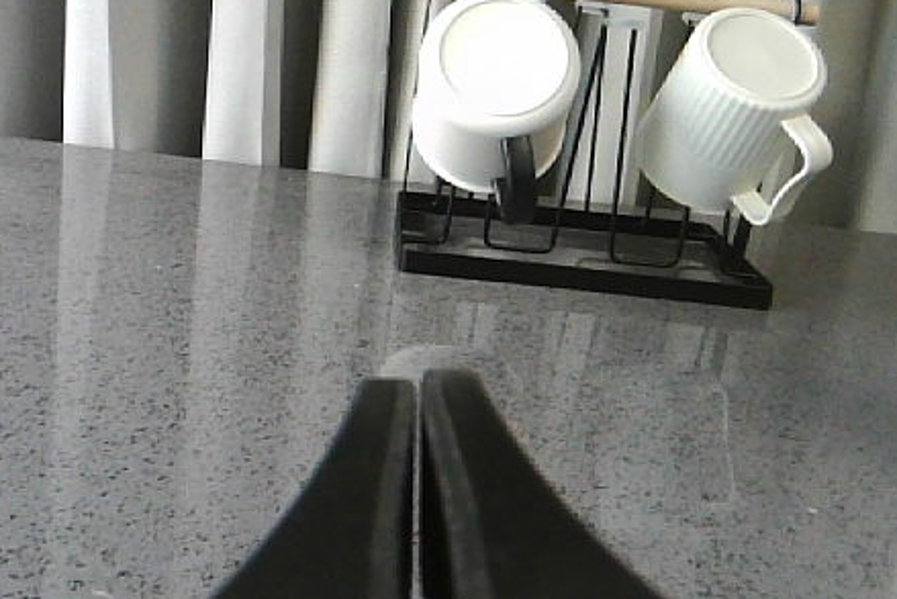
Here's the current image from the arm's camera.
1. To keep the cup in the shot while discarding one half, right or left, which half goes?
left
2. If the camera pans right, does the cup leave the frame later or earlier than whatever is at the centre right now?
later
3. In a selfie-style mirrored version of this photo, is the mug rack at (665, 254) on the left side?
yes
